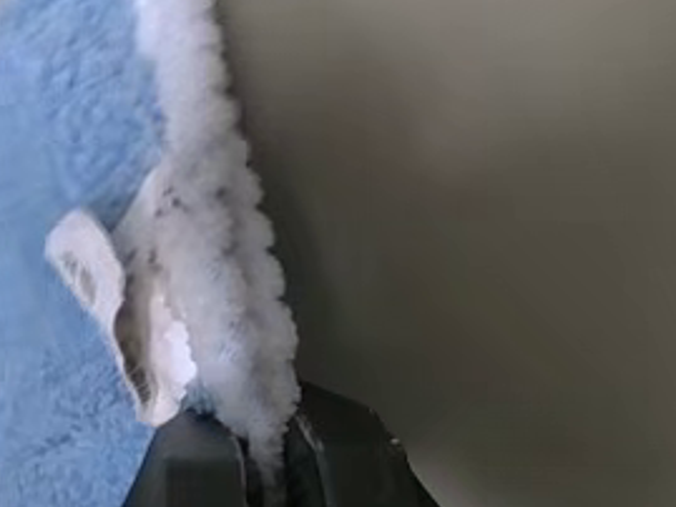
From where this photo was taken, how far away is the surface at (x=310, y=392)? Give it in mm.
86

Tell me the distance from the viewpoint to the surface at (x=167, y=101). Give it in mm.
108

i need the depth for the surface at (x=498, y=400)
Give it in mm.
97

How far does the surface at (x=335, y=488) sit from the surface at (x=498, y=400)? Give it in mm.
29

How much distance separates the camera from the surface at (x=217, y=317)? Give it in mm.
87

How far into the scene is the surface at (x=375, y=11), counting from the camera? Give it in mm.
104

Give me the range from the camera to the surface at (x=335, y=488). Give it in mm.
72

